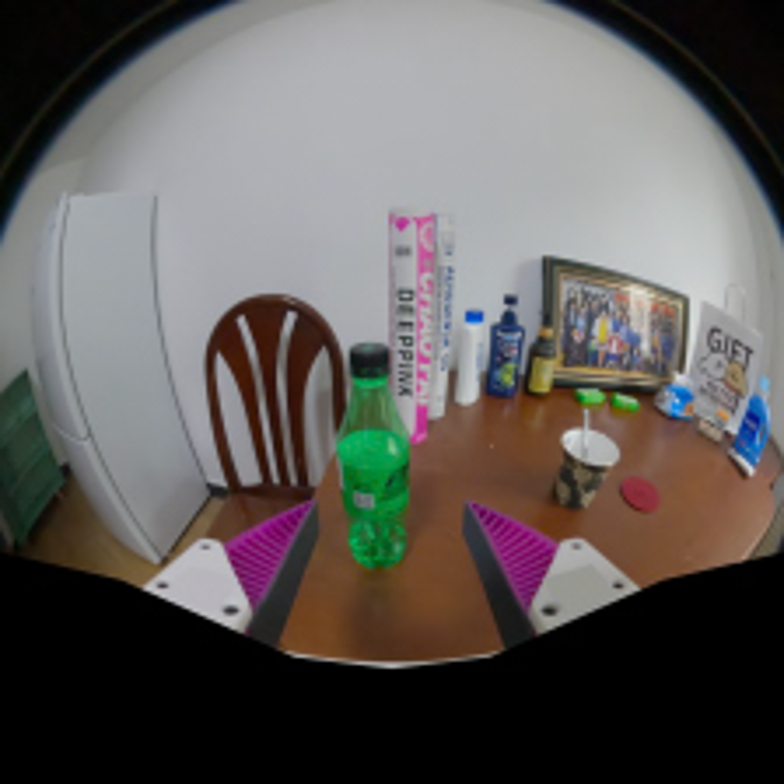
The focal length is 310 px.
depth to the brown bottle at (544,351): 66 centimetres
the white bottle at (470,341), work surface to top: 20 centimetres
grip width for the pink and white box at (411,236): 6 centimetres
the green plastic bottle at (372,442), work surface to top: 25 centimetres
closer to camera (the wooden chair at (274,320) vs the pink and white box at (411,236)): the pink and white box
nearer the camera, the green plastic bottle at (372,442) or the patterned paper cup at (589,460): the green plastic bottle
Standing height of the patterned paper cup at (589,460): 9 centimetres
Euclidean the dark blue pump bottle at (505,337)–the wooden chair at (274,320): 57 centimetres
